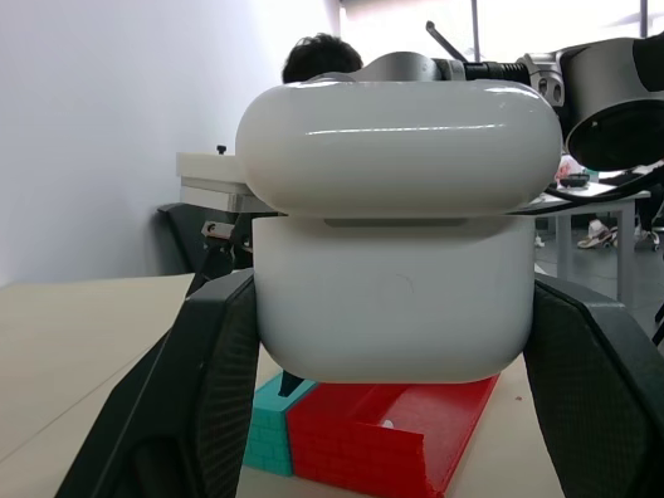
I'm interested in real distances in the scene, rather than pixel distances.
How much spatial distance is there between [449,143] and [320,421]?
20.4 cm

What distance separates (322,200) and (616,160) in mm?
331

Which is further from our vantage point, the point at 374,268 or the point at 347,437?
the point at 347,437

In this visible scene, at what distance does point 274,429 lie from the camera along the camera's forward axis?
0.261 metres

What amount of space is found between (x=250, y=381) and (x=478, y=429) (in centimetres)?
25.3

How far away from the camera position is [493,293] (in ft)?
0.269

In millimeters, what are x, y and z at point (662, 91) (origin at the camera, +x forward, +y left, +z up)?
(292, -204, 98)

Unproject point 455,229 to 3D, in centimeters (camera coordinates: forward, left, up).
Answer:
(8.2, -2.1, 0.3)

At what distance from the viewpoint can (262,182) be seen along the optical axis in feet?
0.258

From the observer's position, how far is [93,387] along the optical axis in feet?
1.451

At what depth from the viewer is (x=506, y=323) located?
0.083 meters

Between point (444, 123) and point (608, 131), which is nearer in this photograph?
point (444, 123)

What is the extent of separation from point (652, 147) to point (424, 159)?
1.070 ft

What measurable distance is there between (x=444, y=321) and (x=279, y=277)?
2.9cm

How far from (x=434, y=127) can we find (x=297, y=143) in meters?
0.021

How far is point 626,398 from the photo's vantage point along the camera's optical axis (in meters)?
0.059

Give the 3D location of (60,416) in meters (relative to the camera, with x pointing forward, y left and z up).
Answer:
(0.392, 0.212, -0.132)

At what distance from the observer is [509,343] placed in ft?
0.274

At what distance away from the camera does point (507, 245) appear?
0.268 feet

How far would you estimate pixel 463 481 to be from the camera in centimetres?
25.3

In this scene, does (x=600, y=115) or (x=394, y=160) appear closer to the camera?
(x=394, y=160)
